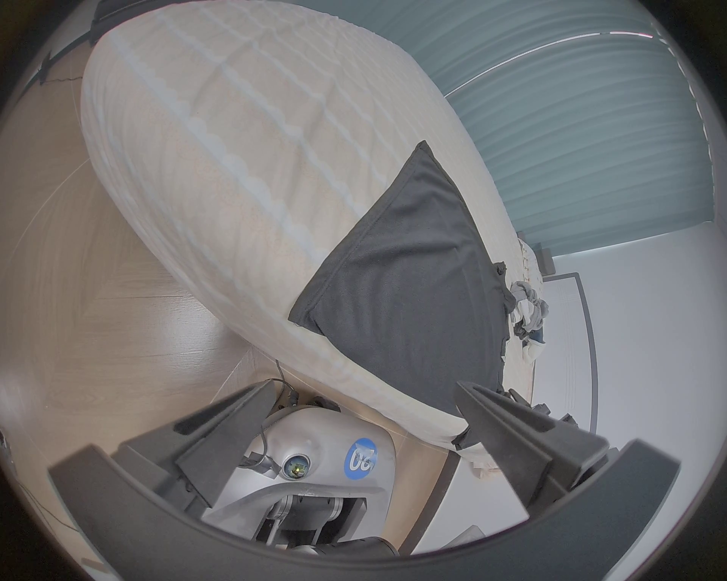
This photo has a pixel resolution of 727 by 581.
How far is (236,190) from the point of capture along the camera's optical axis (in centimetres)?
12.7

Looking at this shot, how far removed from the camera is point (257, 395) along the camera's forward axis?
7.8cm

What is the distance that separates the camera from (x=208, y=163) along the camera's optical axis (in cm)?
11.2

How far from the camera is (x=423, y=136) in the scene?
0.367 meters

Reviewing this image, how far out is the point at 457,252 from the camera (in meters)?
0.343

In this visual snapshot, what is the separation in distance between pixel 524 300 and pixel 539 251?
1.426m

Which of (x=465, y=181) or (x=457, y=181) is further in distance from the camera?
(x=465, y=181)

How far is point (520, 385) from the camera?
0.729m

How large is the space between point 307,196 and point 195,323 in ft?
1.573

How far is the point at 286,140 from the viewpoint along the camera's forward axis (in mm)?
153

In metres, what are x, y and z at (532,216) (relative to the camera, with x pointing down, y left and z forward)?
(-0.655, -1.503, 1.333)

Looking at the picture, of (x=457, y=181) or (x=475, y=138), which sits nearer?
(x=457, y=181)

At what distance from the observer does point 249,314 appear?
157mm

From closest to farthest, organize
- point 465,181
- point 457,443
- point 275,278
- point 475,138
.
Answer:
point 275,278 → point 457,443 → point 465,181 → point 475,138

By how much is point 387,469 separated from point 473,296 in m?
0.459

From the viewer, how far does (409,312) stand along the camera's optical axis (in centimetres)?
22.9

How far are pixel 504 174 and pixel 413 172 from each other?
1.596 m

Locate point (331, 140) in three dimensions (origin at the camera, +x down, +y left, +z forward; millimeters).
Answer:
(-171, 36, 189)

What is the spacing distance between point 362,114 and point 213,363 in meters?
0.617

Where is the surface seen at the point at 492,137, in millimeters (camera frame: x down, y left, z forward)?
(-1159, -974, 1074)

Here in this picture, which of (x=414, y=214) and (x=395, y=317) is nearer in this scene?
(x=395, y=317)

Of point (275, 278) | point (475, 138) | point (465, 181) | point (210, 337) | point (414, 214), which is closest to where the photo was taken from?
point (275, 278)

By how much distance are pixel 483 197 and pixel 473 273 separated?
491 mm
